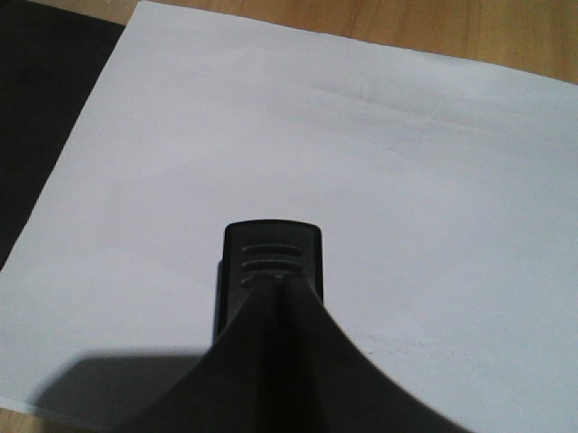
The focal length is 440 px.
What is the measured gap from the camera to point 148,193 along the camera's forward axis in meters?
0.218

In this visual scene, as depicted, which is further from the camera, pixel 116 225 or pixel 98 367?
pixel 116 225

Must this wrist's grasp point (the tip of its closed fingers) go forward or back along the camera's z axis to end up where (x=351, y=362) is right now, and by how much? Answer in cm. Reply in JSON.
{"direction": "back", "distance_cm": 4.3}

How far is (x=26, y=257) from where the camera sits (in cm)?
20.1

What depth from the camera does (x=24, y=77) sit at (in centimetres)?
23.5

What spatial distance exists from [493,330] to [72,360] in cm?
17.6

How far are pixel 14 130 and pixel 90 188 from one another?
48 millimetres

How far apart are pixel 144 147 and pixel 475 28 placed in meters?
0.210

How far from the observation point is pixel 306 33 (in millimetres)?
272

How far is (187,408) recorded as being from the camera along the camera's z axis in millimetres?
63

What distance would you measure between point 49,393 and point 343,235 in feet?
0.458

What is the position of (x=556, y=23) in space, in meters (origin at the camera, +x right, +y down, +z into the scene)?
(0.172, -0.107, 0.280)

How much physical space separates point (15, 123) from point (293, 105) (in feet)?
0.463

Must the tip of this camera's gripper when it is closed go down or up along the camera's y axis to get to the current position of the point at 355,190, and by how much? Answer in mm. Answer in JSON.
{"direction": "up", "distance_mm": 32}

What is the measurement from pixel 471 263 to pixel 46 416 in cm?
18.9

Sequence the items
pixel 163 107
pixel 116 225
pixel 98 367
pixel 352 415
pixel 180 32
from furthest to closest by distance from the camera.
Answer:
pixel 180 32 → pixel 163 107 → pixel 116 225 → pixel 98 367 → pixel 352 415

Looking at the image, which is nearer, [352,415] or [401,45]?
[352,415]

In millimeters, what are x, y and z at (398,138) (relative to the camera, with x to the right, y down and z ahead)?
(62, -30, 235)

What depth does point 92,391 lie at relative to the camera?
7.11 inches

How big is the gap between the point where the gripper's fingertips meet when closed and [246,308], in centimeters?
2.5

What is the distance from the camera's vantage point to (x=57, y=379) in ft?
0.599

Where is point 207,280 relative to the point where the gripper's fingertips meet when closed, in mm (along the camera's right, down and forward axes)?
(-33, 8, 78)

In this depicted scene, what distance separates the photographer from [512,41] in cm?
27.2

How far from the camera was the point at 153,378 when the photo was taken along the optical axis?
18.2cm

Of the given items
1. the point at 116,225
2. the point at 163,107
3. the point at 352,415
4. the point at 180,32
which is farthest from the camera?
the point at 180,32

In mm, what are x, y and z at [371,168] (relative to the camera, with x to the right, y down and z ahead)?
(46, -13, 226)
